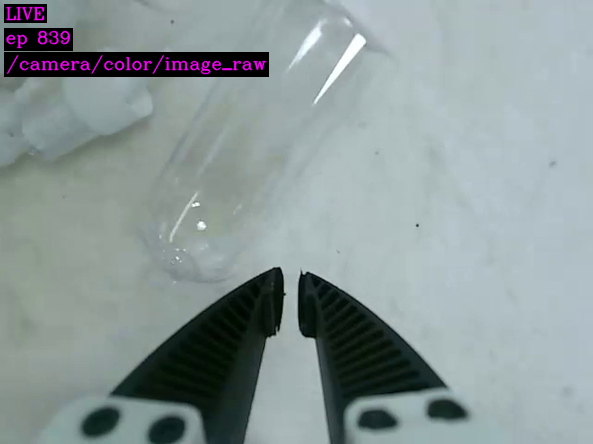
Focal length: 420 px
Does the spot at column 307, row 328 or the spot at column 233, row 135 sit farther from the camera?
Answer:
spot at column 233, row 135
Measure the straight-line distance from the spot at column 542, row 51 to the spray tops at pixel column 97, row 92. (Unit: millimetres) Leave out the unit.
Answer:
147
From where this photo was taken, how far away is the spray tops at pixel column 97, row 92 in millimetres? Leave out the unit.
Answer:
134
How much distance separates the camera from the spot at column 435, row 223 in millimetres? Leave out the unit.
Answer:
167
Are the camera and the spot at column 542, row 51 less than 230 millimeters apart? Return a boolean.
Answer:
True
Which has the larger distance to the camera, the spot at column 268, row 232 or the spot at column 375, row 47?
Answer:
spot at column 268, row 232
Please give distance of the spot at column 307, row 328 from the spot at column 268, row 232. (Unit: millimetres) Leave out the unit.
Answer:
57
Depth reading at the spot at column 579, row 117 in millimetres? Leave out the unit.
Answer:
149
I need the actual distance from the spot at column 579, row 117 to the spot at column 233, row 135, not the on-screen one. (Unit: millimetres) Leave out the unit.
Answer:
124
